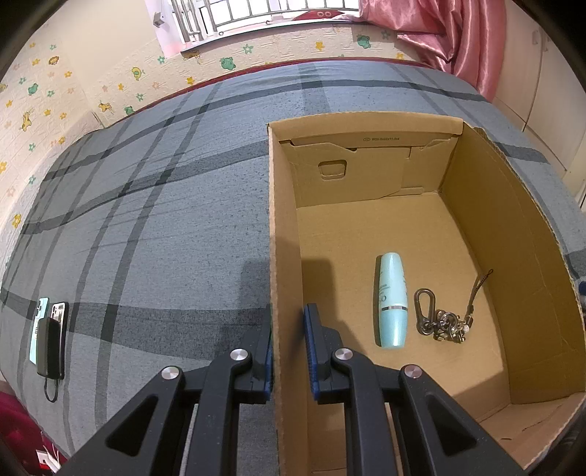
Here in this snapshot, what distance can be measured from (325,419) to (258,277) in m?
0.16

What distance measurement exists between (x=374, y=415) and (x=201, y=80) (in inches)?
54.45

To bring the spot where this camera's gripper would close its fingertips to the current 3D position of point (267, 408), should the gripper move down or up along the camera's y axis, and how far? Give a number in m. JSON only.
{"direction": "down", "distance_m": 0.099}

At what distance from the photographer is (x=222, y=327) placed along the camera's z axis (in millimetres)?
211

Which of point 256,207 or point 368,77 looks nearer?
point 256,207

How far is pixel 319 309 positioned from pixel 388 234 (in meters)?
0.11

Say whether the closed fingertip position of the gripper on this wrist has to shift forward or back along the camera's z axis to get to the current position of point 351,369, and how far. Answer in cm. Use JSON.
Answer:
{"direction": "back", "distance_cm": 6.1}

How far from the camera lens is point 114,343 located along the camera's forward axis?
0.21m

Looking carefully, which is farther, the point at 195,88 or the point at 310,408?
the point at 195,88

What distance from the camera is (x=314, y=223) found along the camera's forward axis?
25.2cm

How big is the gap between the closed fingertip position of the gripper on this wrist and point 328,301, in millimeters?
83

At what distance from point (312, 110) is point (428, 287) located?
40.9 centimetres

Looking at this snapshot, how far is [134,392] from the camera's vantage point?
0.578 ft

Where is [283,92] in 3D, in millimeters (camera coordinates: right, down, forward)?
(-14, -417, 477)

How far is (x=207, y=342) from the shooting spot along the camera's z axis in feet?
0.67

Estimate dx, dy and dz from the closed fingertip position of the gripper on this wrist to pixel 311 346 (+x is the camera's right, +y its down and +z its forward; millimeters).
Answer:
(9, 3, -45)

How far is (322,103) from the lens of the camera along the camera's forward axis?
417mm

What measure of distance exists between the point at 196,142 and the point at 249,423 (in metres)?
0.50

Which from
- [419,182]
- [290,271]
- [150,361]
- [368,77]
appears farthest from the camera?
[368,77]

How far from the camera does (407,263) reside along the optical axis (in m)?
0.21

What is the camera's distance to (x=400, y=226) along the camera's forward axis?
0.763 feet

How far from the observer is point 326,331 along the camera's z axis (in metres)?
0.10

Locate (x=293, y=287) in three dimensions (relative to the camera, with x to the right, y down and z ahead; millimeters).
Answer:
(3, 20, 132)

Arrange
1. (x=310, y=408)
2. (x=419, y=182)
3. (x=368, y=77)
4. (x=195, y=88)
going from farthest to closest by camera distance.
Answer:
(x=195, y=88)
(x=368, y=77)
(x=419, y=182)
(x=310, y=408)

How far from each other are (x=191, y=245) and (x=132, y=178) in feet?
1.02

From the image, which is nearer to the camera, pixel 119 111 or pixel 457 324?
pixel 457 324

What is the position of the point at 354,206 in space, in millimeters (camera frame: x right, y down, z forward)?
(78, -56, 257)
